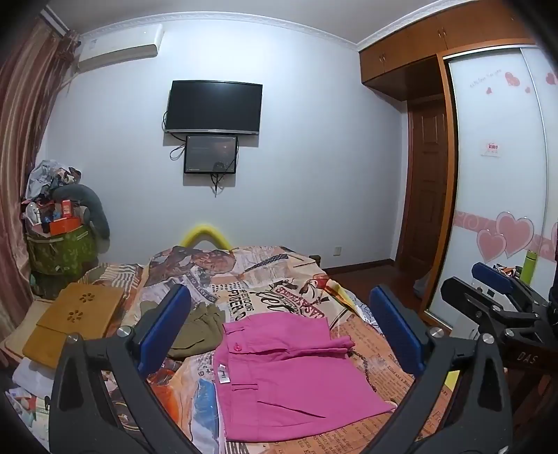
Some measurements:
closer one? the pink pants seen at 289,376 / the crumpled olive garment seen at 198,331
The pink pants
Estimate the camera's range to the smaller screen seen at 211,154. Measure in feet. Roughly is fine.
Approximately 5 ft
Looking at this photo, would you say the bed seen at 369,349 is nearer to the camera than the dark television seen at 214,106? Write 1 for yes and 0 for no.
1
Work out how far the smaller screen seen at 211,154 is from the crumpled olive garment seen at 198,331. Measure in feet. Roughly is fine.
Approximately 4 ft
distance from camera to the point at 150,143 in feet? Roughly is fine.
Approximately 4 ft
